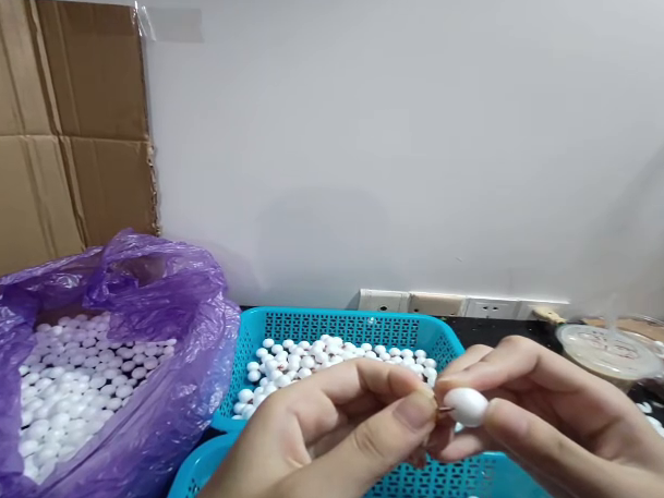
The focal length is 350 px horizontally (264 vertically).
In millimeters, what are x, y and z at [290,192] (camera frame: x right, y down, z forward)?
(-64, -117, 521)

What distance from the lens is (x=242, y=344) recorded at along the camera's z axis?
0.47 meters

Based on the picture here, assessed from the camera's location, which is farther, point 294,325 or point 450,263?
point 450,263

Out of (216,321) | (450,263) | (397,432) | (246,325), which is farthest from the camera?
(450,263)

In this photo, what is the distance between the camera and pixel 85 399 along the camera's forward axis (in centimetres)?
38.4

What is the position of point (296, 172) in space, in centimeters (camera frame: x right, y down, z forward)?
(-5.4, -15.0, 49.9)

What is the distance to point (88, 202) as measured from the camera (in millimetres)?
479

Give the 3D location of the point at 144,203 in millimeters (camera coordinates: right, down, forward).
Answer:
(-272, -88, 486)

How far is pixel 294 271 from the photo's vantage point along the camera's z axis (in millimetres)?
582

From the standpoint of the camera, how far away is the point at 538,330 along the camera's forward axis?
62.9 centimetres

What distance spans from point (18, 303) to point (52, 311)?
4.40 inches

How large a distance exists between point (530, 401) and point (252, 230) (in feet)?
1.49

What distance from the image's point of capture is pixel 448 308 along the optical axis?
0.62 m

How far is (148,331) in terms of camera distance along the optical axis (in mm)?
400

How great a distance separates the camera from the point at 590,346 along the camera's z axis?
43.3 cm

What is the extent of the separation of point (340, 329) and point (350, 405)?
35.3 centimetres

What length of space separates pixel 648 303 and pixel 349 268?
502mm

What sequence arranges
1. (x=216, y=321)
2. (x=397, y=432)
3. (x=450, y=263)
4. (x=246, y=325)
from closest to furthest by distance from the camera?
(x=397, y=432) < (x=216, y=321) < (x=246, y=325) < (x=450, y=263)

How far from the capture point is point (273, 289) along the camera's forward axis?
594 millimetres

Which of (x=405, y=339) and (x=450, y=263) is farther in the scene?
(x=450, y=263)

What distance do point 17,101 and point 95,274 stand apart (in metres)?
0.29

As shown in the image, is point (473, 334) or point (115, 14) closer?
point (115, 14)

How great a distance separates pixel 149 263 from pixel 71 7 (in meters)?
0.42
